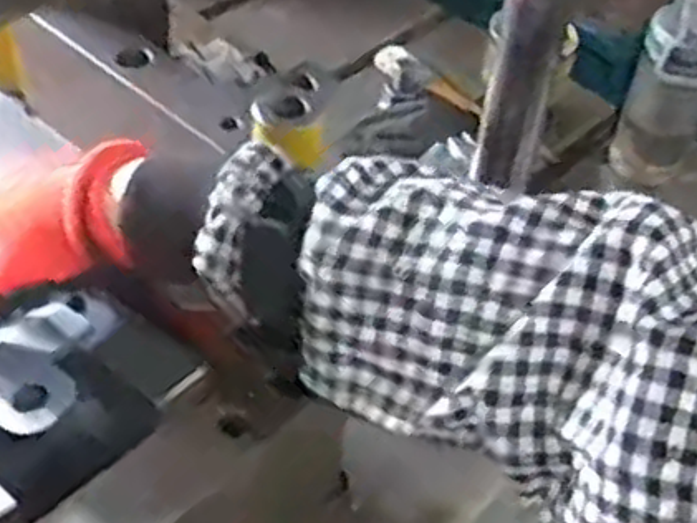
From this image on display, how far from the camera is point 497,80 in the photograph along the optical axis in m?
0.485

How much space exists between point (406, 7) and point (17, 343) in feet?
2.492

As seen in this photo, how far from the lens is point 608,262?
0.329 metres

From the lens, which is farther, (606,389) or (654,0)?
(654,0)

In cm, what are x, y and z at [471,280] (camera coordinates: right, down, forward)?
(4.2, 0.7, 35.2)

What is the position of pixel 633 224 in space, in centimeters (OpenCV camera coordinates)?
(9.1, -1.2, 32.7)

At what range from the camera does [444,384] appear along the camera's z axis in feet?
1.197

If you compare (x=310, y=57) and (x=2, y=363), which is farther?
(x=310, y=57)

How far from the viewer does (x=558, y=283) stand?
1.084 ft

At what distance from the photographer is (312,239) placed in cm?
37.0

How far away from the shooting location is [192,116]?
24.60 inches

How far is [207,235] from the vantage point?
1.280 ft

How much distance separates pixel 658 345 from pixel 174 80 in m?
0.433

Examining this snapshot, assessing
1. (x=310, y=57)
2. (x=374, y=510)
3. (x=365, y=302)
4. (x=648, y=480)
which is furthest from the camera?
(x=310, y=57)

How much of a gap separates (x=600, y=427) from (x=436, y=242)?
8.9 centimetres

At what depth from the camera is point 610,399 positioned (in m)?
0.310

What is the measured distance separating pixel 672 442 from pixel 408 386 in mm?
107

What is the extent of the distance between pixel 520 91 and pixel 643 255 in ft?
0.610

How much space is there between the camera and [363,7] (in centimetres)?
112.0

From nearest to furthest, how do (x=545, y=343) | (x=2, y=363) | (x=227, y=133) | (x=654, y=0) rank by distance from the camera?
(x=545, y=343) → (x=2, y=363) → (x=227, y=133) → (x=654, y=0)

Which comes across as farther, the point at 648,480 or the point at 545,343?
the point at 545,343

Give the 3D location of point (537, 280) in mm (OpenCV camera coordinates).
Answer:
(64, 6, 347)

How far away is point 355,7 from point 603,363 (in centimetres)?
85.5
